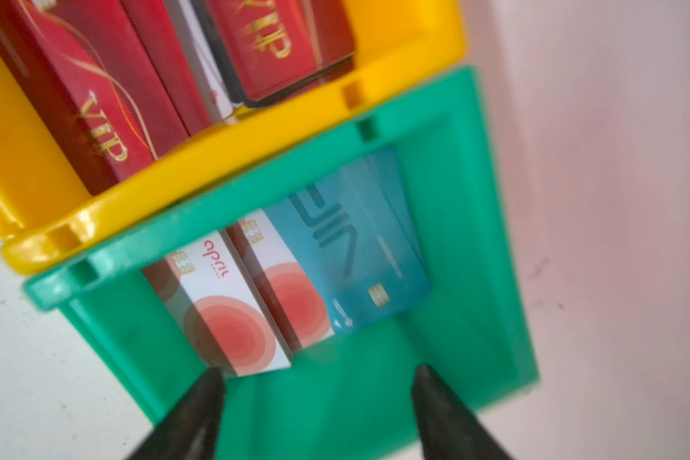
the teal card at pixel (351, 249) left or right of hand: right
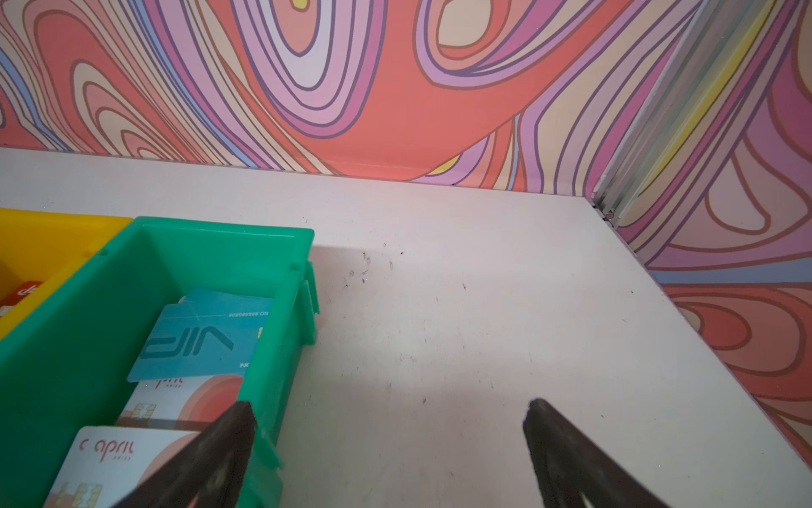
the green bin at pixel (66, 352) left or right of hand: left
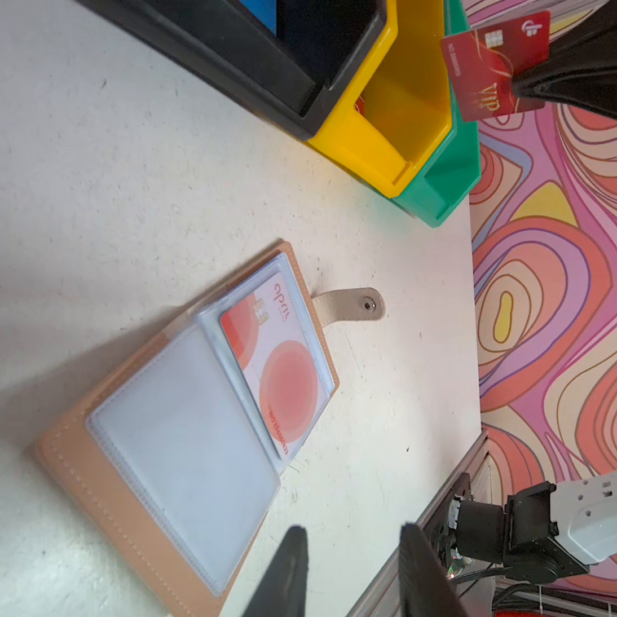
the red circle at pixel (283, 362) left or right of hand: left
